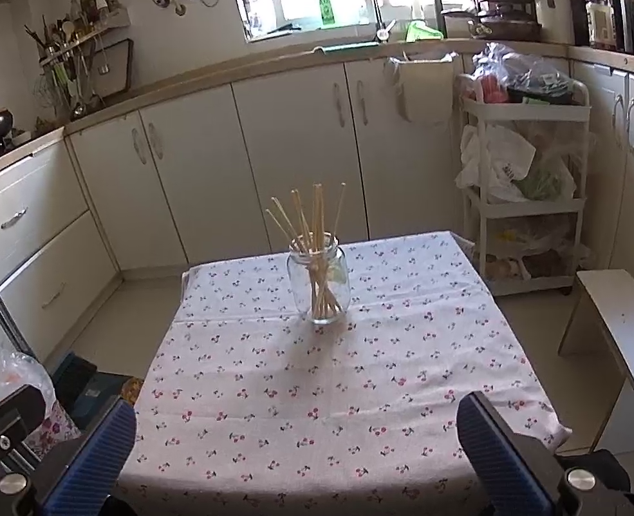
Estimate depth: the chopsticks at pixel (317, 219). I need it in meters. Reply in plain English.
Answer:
It's about 0.56 metres away.
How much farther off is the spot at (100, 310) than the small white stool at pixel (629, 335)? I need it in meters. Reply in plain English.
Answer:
Close to 0.90 metres.
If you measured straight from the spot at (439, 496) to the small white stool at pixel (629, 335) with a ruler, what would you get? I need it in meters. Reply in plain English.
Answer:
Looks like 0.62 metres.
